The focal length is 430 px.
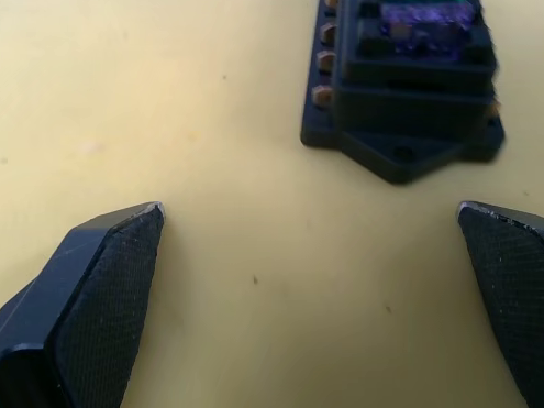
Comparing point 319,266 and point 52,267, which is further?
point 319,266

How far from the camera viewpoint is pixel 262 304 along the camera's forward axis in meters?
0.10

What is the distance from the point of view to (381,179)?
0.11 metres

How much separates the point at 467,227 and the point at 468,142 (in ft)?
0.08

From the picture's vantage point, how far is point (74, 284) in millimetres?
64

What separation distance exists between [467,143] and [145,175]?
83 millimetres

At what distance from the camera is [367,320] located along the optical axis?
0.09m

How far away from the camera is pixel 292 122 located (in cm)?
12.2

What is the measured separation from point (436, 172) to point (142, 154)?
7.6 centimetres

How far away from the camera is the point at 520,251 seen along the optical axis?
0.08 metres

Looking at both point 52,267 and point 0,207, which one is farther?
point 0,207

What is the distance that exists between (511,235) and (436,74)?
0.140 ft

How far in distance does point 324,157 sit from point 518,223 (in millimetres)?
48

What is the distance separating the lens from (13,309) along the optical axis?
6.1cm

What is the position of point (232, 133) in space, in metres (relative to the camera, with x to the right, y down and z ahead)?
(-0.011, -0.020, 0.119)

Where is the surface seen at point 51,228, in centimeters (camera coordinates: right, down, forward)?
(-5.4, 0.6, 10.4)

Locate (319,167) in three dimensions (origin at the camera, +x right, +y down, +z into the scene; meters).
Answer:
(0.012, -0.009, 0.111)

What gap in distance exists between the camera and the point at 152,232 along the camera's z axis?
95mm

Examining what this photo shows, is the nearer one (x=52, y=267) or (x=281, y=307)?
(x=52, y=267)

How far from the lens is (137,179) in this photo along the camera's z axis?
0.11m

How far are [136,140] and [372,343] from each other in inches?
3.09
